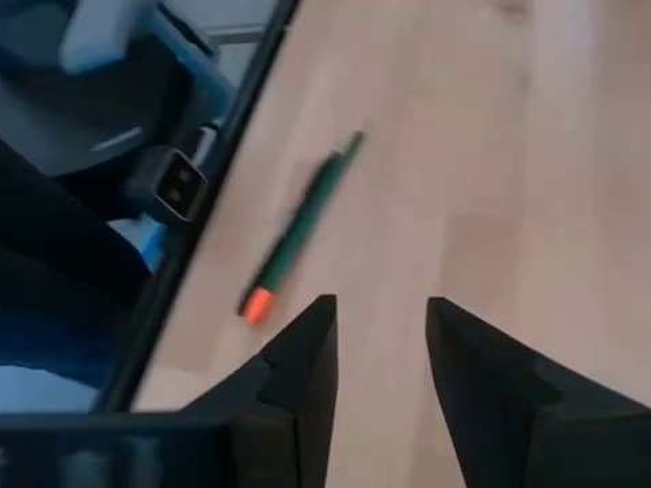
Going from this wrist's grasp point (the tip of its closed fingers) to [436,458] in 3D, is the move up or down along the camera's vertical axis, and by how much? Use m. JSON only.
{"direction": "down", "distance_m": 0.097}

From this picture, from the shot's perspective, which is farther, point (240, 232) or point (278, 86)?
point (278, 86)

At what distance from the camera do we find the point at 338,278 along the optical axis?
302mm

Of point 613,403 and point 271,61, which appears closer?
point 613,403

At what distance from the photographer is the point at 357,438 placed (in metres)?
0.25

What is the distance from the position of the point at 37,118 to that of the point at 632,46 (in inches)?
40.12

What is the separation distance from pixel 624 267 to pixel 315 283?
7.54 inches

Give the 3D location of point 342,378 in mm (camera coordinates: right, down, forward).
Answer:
(11, 82, 269)

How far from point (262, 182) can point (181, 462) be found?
1.113ft

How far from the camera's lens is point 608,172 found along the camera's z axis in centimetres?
27.8

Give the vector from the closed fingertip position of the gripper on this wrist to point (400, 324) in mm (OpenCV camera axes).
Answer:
(31, 33, 165)

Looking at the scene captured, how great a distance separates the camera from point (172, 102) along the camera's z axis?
81.9 centimetres

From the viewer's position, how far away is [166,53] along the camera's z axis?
0.86 m

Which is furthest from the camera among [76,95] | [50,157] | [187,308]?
[76,95]

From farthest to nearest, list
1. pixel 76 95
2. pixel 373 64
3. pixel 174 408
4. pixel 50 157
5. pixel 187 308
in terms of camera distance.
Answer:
pixel 76 95 > pixel 50 157 > pixel 373 64 > pixel 187 308 > pixel 174 408

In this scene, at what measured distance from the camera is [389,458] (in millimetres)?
240

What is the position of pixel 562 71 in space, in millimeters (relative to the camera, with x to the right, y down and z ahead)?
(182, -133, 327)

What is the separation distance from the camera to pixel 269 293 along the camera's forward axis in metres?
0.31

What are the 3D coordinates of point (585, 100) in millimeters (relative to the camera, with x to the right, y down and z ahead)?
(189, -104, 308)

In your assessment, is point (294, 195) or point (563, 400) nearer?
point (563, 400)

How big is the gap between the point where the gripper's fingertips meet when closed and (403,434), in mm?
163

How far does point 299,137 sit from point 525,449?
0.34 m

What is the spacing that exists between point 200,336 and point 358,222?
138 millimetres

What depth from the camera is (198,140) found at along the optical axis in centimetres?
37.8

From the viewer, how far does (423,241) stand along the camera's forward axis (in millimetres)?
296

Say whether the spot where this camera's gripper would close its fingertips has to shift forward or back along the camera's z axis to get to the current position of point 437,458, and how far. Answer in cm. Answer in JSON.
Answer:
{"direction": "forward", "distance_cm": 12.4}
